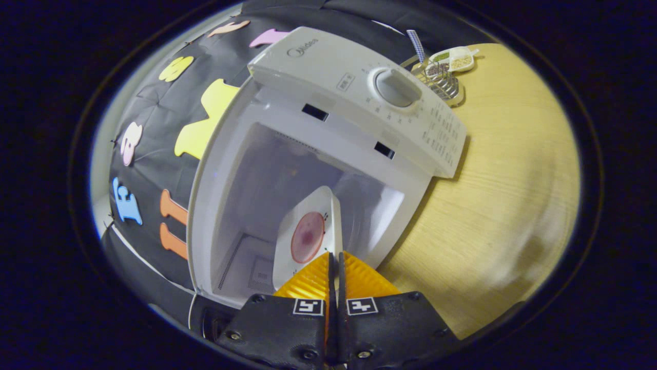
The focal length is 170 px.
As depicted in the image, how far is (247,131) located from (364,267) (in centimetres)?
15.5

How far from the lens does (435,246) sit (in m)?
0.149

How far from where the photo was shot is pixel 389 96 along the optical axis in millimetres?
104

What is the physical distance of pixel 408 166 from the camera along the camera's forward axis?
16.1cm

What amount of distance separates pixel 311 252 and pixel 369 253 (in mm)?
69

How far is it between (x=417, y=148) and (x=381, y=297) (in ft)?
0.447

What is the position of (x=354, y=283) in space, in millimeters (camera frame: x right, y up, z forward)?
(16, -70, 91)

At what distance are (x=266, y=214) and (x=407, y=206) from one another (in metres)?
0.387

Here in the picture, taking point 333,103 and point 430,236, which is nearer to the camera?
point 333,103

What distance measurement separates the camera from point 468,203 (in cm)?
13.2

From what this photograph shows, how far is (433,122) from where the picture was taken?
4.90 inches

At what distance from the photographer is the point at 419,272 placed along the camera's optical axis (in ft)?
0.490

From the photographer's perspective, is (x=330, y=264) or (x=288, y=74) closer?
(x=288, y=74)

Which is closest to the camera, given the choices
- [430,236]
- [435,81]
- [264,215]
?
[430,236]

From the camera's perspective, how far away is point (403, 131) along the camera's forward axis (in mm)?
120

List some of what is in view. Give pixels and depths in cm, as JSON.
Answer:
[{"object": "plate", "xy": [308, 236], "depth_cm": 19.2}]

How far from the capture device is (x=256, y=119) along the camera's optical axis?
4.59 inches

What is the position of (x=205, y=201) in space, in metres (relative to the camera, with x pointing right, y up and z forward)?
(-0.117, -0.013, 0.121)
